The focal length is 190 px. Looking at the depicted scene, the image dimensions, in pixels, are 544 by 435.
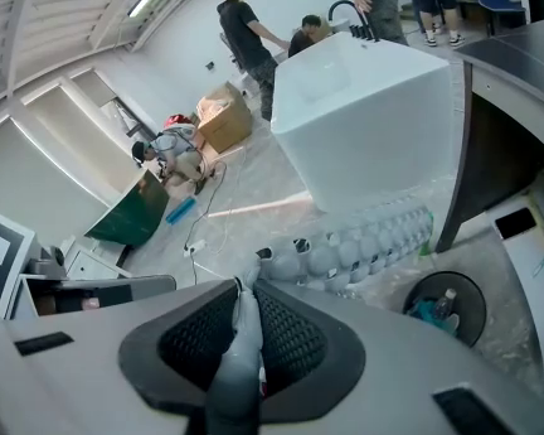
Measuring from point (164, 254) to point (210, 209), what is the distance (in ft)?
2.15

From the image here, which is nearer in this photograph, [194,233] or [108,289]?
[108,289]

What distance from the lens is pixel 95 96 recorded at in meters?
1.96

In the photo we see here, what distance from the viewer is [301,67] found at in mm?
1330

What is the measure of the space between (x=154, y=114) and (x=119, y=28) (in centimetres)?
193.2

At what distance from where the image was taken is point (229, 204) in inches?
63.77

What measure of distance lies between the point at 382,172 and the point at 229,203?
1.20m

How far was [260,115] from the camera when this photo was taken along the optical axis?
247.1 centimetres

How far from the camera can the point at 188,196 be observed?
7.028 ft

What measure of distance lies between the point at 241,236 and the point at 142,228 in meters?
1.47

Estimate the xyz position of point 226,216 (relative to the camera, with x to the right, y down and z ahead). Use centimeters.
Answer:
(-37.9, -0.6, 154.5)

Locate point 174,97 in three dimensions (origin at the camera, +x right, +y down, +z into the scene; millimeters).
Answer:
(-2217, -2733, 3457)

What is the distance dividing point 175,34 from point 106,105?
2.11 meters

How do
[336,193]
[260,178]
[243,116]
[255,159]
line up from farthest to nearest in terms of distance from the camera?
1. [243,116]
2. [255,159]
3. [260,178]
4. [336,193]

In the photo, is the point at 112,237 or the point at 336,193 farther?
the point at 112,237

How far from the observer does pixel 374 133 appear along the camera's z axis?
647mm

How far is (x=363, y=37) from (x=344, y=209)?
1.12m

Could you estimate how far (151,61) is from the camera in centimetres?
289.1

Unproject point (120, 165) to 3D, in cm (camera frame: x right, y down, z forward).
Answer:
(-240.3, -76.0, 236.6)

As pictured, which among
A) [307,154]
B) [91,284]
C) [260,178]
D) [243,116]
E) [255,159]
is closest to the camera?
[91,284]

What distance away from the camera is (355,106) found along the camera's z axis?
0.57 meters

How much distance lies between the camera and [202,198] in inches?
76.52

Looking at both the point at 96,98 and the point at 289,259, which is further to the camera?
the point at 96,98
